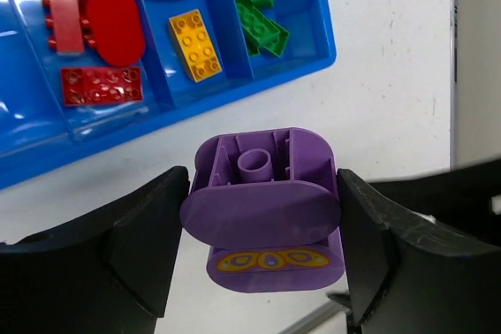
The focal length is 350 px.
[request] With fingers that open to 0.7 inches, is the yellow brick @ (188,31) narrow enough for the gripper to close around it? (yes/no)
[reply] no
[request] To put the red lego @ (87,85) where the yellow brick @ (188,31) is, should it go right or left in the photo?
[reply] right
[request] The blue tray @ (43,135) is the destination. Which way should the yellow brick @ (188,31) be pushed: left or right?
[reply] left
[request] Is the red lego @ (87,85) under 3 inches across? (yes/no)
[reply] yes
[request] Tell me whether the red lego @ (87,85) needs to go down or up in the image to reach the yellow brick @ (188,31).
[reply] up
